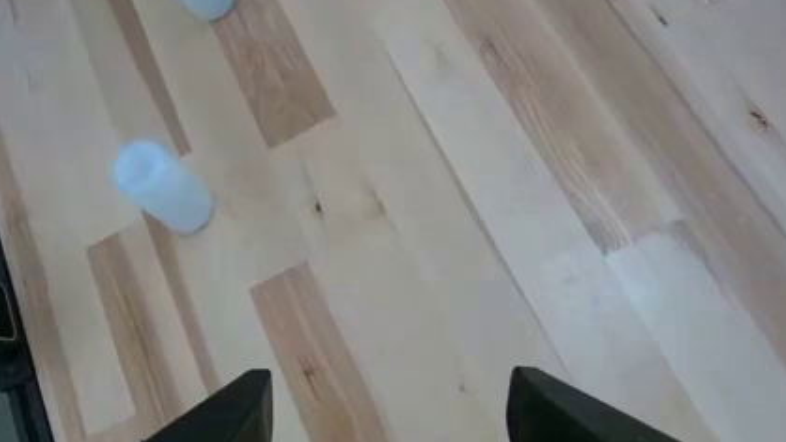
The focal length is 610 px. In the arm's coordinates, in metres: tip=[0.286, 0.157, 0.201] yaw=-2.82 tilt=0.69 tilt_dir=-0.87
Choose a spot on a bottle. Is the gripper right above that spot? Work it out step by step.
Bottle: pixel (160, 183)
Going straight down, the gripper lands at: (480, 439)
Error right in the image ~ -0.149 m
Error up in the image ~ 0.129 m
Image right, in the arm's axes = (cos(yaw), sin(yaw)) = (cos(-2.82), sin(-2.82)) = (-0.949, -0.316)
Image up, in the arm's axes = (-sin(yaw), cos(yaw)) = (0.316, -0.949)
Move = error right * image right + error up * image up = -0.149 * (-0.949, -0.316) + 0.129 * (0.316, -0.949) = (0.182, -0.075) m
New position = tip + move = (0.286, 0.157) + (0.182, -0.075) = (0.468, 0.082) m
Length of the move = sqrt(0.182**2 + (-0.075)**2) = 0.197 m
Lined up (within 0.02 m)? 0.197 >= 0.02, so no
